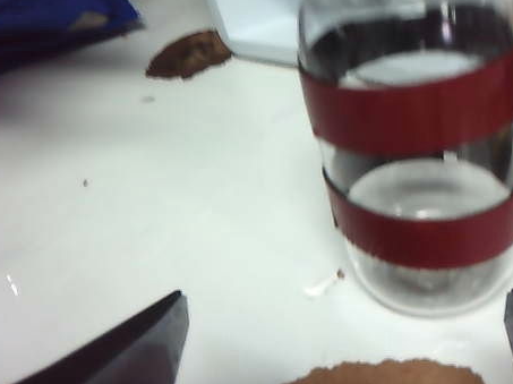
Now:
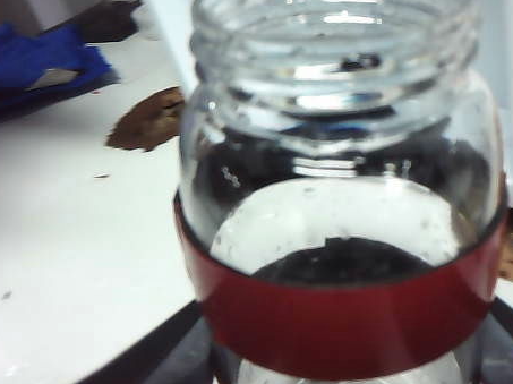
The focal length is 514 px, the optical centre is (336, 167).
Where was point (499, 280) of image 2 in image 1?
hidden
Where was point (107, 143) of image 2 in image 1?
[147, 75]
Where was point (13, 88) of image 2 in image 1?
[50, 31]
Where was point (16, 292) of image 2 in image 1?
[97, 179]
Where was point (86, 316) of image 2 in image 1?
[165, 189]
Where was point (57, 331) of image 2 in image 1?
[142, 199]
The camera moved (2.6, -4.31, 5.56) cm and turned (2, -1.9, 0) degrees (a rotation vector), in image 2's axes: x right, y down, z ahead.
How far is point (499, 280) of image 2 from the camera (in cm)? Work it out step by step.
Same point in image 1: hidden, so can't triangulate
Estimated depth: about 19.6 cm
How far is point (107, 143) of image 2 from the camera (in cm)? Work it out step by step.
Same point in image 1: (147, 75)
Lens distortion: small
Corrected for the turn = (147, 75) rotated by (-2, 1.9, 0) degrees = (167, 94)
Disparity in x = 167 - 107 = 60 px
Pixels from centre = 167 - 336 = -169 px
Depth = (focal length * move right - pixels from centre * move ahead) / disparity = (514 * 2.6 - (-169) * 5.56) / 60 = (1336.4 - (-939.64)) / 60 = 2276.04 / 60 = 37.9 cm
